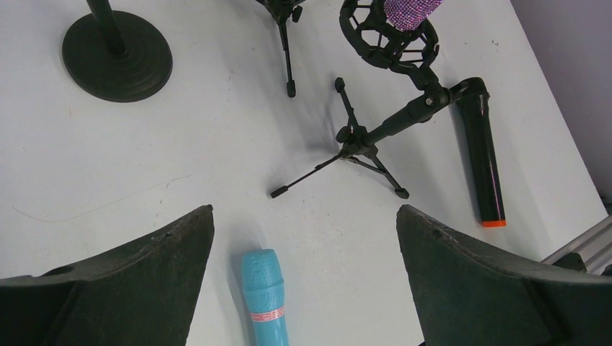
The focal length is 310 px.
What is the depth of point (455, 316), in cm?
9.0
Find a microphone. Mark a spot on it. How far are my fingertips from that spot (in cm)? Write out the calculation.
Where the fingertips would meet: at (304, 213), depth ~ 14.9 cm
Microphone: at (262, 275), depth ~ 32.3 cm
Forward = object depth - fingertip depth = 32.3 - 14.9 = 17.4 cm
Right of the fingertips ~ -4.6 cm
Down from the fingertips ~ 8.8 cm
Straight-line distance = sqrt(forward**2 + right**2 + down**2) = sqrt(17.4**2 + (-4.6)**2 + 8.8**2) = 20.0 cm
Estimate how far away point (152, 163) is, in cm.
35.0
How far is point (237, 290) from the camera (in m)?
0.35
